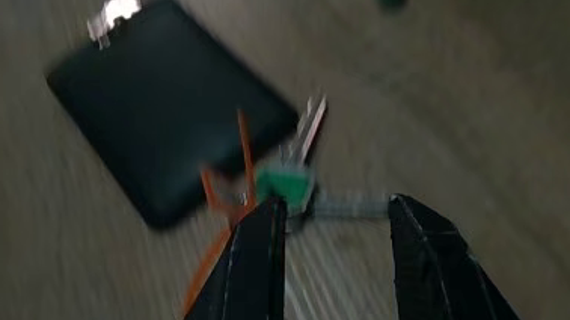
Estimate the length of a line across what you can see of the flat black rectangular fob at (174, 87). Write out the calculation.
True size ≈ 6.5 cm
Edge pixels: (95, 150), (227, 47)
Size in pixels = √((227 - 95)² + (150 - 47)²) = 167 px
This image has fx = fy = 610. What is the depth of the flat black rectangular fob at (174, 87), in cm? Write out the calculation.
Distance from the camera = focal length × true size / size in pixels = 610 × 6.5 / 167 = 23.7 cm
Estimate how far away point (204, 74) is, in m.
0.24
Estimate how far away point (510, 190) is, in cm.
18.4
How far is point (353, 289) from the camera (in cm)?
17.9
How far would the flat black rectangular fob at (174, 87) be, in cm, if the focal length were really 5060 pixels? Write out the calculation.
Distance from the camera = focal length × true size / size in pixels = 5060 × 6.5 / 167 = 196.9 cm
